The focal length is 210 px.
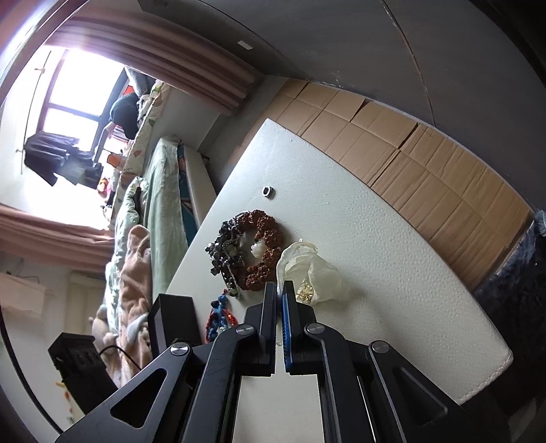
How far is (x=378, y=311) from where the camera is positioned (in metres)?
0.120

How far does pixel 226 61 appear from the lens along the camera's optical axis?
1.078m

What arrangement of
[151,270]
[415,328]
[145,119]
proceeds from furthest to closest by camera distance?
[145,119], [151,270], [415,328]

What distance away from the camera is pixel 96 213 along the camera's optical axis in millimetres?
1717

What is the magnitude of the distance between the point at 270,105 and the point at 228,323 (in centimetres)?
126.3

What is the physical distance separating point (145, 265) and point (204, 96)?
124.0 cm

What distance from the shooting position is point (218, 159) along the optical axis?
1436mm

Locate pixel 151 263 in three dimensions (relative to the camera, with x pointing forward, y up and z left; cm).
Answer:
(57.2, -8.9, 38.9)

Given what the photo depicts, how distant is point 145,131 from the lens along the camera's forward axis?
127.2 centimetres

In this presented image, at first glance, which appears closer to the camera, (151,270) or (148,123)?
(151,270)

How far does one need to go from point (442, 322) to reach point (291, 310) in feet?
0.301

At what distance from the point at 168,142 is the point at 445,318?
5.322 feet

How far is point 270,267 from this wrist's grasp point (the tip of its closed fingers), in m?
0.060

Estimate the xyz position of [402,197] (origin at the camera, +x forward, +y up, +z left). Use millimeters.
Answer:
(510, 105, -356)

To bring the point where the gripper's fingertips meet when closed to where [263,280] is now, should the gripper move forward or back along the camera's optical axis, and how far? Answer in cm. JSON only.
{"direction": "forward", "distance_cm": 5.9}

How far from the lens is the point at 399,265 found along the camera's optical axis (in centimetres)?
11.6

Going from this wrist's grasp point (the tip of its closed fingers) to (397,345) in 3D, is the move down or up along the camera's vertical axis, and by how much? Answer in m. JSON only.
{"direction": "down", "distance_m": 0.034}

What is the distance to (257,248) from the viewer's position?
0.204 m

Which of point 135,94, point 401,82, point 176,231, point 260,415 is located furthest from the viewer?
point 135,94

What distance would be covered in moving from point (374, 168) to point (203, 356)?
2.208 feet

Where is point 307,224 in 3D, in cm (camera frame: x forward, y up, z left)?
(18.1, 0.9, -2.7)

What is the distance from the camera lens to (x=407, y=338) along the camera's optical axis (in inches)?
3.97

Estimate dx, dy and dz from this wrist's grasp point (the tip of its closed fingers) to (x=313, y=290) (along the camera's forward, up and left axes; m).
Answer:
(0.017, -0.004, -0.026)

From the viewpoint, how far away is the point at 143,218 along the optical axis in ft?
2.769

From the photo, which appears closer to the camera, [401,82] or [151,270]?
[401,82]

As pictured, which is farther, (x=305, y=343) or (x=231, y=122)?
(x=231, y=122)

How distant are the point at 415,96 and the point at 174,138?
1584 mm
